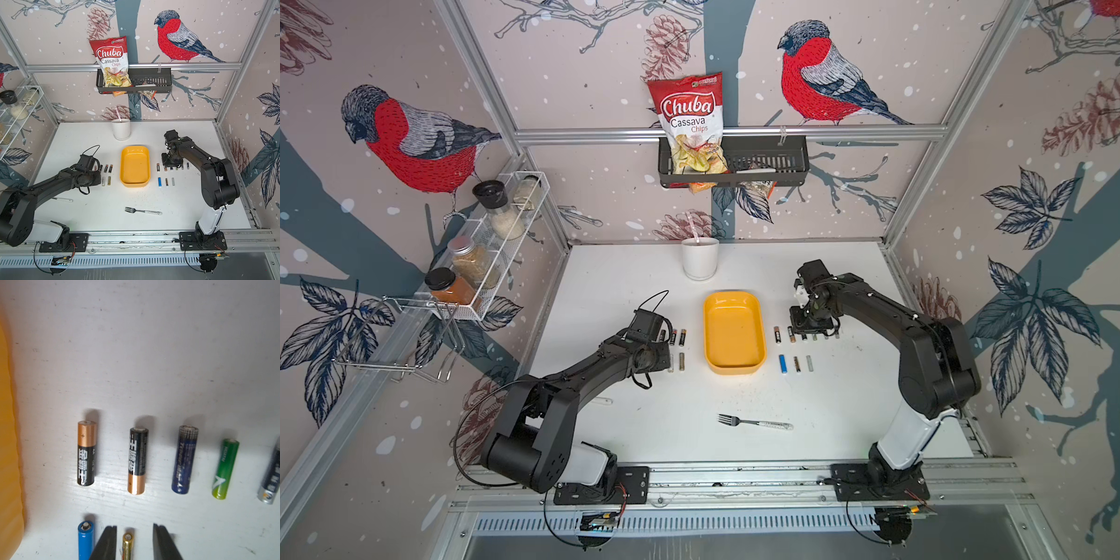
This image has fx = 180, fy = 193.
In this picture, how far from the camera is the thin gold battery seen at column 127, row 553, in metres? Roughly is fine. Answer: Approximately 0.16 metres.
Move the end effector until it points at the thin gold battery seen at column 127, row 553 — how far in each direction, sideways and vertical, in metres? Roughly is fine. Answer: 0.00 metres to the left / 0.07 metres down.
